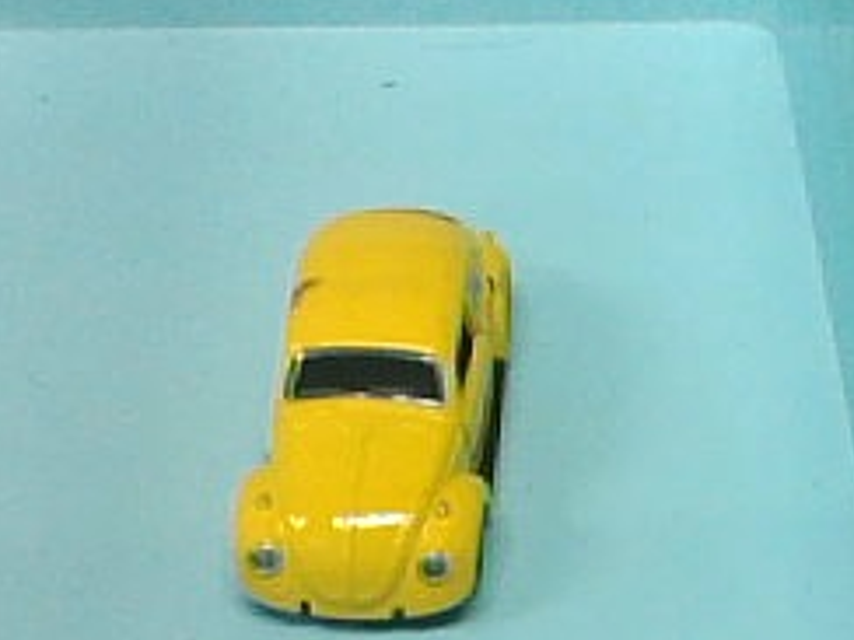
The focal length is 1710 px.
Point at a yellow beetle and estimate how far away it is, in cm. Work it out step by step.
Position in the image: (365, 505)
Edges: (278, 401), (497, 431)
Apparent size = √((497 − 278)² + (431 − 401)²) = 221 px
Actual size ≈ 4.4 cm
Distance from the camera = focal length × actual size ÷ apparent size = 1710 × 4.4 ÷ 221 = 34.0 cm
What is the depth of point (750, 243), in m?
0.402
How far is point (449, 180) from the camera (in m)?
0.414
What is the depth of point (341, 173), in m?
0.416
